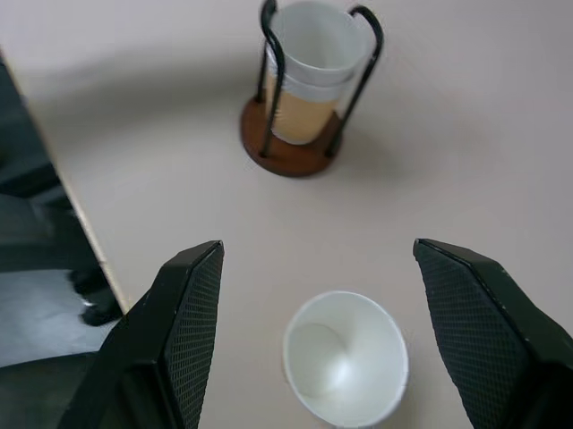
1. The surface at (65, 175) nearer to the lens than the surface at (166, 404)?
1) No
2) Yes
1) No
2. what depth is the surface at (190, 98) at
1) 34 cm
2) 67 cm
1) 34 cm
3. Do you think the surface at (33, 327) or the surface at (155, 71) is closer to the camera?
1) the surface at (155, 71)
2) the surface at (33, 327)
1) the surface at (155, 71)
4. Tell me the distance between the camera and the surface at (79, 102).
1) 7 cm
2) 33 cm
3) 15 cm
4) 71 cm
2) 33 cm
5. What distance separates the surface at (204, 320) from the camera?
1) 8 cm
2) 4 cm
1) 8 cm
